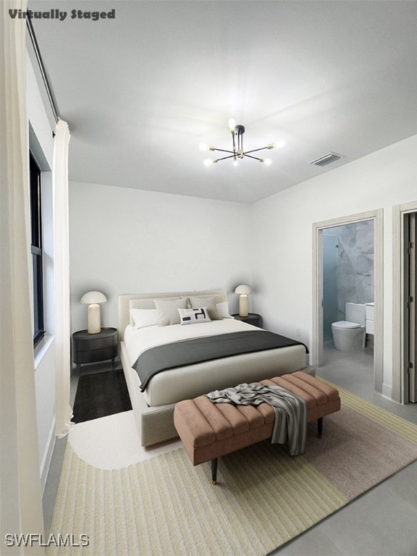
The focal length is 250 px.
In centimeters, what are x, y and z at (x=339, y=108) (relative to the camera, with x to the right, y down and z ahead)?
(108, -140, 210)

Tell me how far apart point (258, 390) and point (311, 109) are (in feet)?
7.82

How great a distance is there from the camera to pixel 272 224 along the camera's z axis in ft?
14.9

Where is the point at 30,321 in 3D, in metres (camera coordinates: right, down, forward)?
(-0.73, 0.18, 1.04)

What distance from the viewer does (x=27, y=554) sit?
0.98 m

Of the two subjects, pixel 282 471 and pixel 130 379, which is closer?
pixel 282 471

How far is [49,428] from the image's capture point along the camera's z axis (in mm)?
2062

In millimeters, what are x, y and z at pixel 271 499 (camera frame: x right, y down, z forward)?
(397, 1407, 1613)

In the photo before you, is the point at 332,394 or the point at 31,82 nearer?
the point at 31,82

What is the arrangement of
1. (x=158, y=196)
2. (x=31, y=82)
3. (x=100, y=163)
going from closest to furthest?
(x=31, y=82)
(x=100, y=163)
(x=158, y=196)

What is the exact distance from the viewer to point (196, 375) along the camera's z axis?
2.26 m

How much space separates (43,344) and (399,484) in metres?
2.81

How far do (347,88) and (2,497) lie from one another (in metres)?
2.90

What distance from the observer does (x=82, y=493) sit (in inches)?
65.3

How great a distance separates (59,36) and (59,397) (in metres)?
2.56

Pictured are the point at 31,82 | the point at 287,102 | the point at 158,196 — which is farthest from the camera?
the point at 158,196

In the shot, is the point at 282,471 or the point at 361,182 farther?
the point at 361,182

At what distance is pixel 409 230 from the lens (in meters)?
2.72

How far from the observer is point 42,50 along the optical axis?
1.51 m

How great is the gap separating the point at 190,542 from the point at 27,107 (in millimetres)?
2635

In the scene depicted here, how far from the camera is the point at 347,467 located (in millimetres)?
1859

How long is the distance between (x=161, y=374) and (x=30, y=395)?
124cm

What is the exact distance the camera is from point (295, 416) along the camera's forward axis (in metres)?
1.91
